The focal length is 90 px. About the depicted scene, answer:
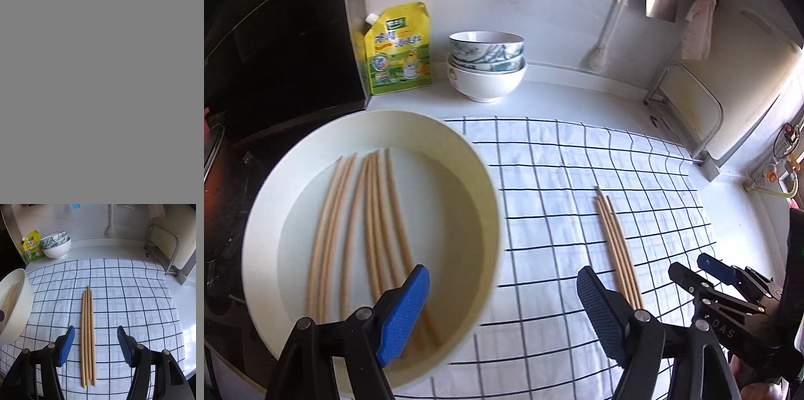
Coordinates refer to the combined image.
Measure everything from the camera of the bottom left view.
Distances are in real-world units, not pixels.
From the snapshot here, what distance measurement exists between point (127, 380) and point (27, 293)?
0.325 metres

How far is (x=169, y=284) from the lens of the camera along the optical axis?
0.853ft

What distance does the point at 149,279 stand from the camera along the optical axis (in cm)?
27.1

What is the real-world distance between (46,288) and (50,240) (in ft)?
0.611

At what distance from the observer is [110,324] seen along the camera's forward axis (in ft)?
0.670

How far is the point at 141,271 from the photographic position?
0.277 meters

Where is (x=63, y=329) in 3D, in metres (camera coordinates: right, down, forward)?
(-0.082, 0.064, 0.201)

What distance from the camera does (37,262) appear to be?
384mm

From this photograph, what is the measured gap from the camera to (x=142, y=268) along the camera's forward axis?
10.62 inches

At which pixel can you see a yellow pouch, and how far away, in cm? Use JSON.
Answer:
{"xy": [33, 247], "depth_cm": 34.4}

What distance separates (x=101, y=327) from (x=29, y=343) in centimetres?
20.3

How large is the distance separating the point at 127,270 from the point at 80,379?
1.084 feet

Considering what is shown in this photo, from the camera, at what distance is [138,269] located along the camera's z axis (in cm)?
27.6

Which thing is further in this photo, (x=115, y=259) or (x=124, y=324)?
(x=115, y=259)

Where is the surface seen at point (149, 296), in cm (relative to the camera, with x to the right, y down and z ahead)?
(14.9, -1.9, 23.6)

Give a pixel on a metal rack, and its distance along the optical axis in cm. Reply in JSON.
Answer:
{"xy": [164, 249], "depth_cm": 24.9}

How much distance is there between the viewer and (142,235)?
343mm

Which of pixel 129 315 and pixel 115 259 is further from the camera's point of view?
pixel 115 259

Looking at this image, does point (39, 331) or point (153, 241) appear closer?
point (39, 331)
